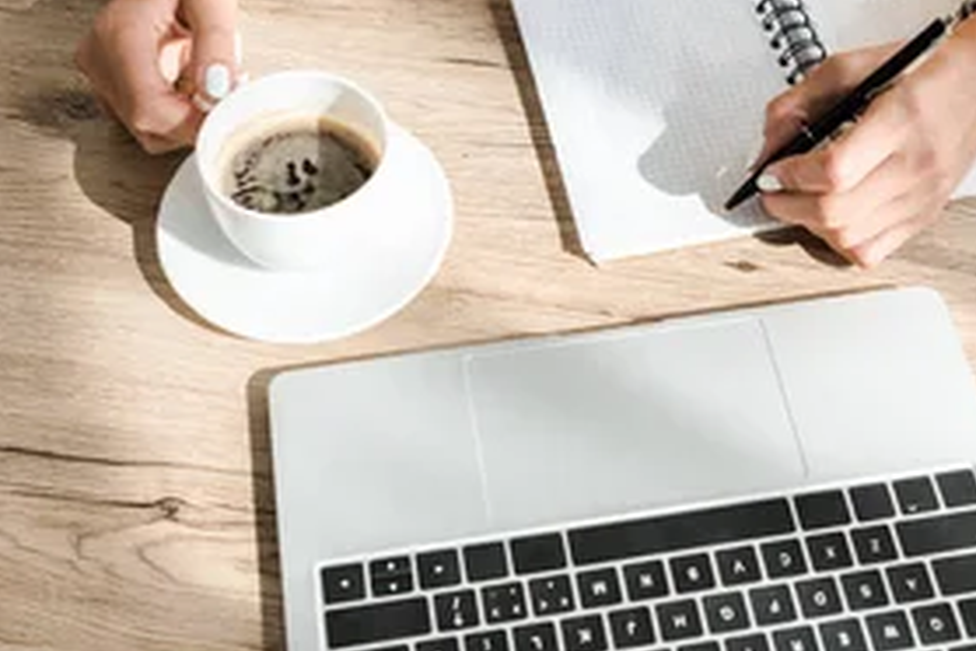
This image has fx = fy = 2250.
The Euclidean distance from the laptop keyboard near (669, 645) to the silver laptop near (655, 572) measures 1.3 inches.
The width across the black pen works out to 0.4 inches.
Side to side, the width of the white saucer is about 5.0 inches.
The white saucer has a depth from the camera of 40.0 inches.
